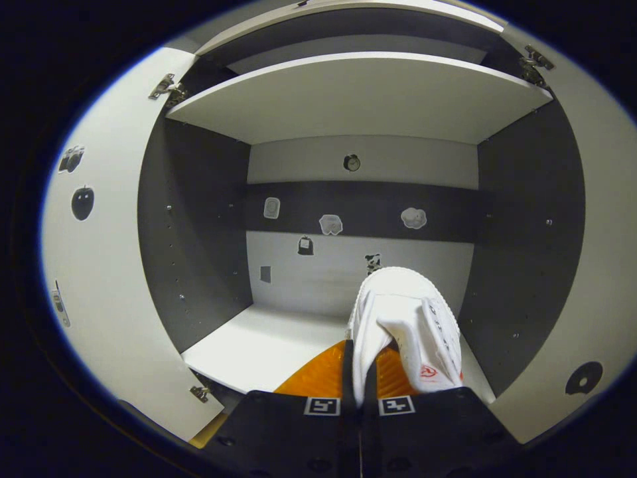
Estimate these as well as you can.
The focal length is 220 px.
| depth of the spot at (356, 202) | 14.8 in. |
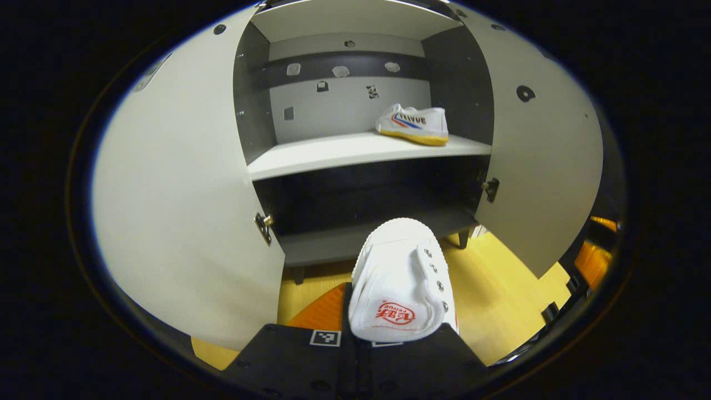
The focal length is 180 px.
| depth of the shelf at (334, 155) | 10.1 in. |
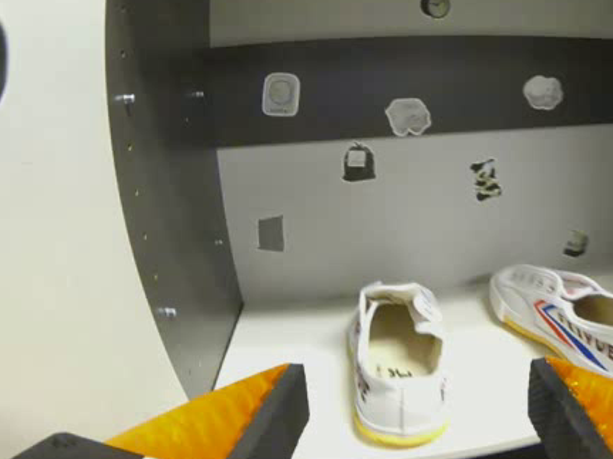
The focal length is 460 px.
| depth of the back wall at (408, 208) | 18.7 in. |
